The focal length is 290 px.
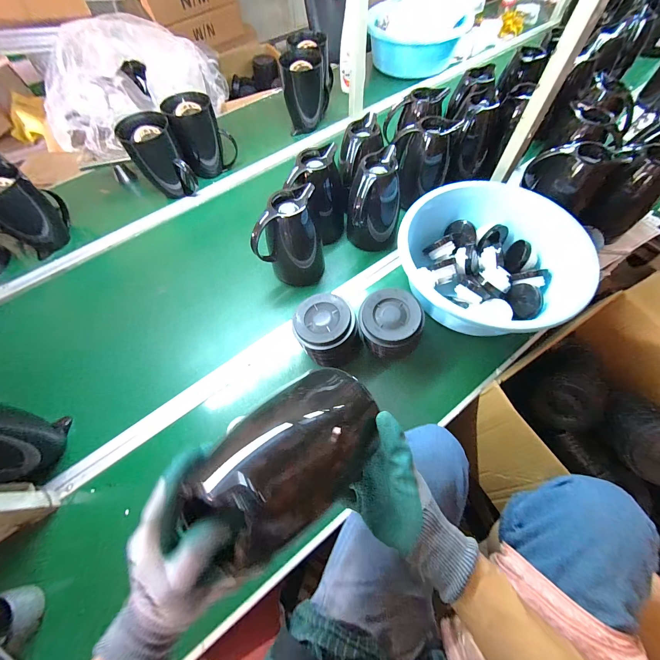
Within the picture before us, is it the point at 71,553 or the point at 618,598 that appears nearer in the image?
the point at 618,598

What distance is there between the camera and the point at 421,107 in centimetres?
75.1

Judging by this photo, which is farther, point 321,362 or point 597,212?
point 597,212

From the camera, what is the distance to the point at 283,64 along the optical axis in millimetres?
860

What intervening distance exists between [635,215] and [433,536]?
85.2cm

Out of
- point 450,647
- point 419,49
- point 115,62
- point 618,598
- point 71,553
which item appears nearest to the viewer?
point 618,598

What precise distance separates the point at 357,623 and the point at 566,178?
2.964 feet

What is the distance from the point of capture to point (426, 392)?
2.002 ft

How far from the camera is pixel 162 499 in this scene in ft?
0.755

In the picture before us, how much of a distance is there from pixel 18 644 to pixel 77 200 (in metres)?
1.096

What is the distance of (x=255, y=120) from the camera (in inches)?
35.16

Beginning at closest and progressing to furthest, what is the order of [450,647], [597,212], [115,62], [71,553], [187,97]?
[450,647] < [71,553] < [597,212] < [187,97] < [115,62]

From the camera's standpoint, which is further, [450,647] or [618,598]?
[450,647]

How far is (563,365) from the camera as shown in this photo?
0.774 metres

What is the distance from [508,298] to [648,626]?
1.833 feet

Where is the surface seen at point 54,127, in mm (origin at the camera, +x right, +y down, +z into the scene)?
(-1223, -901, 1301)

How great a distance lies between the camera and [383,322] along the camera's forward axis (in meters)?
0.563

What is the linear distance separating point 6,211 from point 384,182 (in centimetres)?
88.3

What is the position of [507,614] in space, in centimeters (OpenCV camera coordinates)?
(15.8, 25.3, 26.0)

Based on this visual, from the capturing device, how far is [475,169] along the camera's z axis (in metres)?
0.824

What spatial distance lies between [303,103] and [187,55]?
0.798 meters

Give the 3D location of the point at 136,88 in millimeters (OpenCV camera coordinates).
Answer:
(-890, -1112, 1347)

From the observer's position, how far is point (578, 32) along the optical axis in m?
0.499
